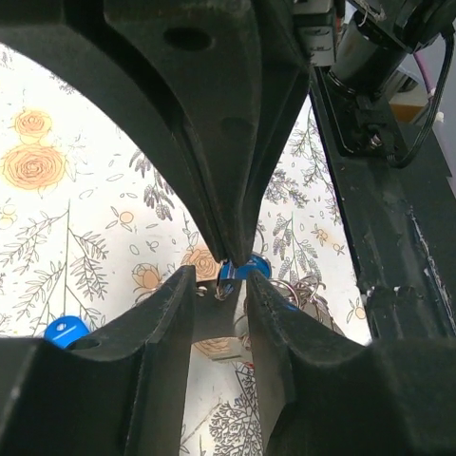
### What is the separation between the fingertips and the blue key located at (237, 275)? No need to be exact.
0.02 metres

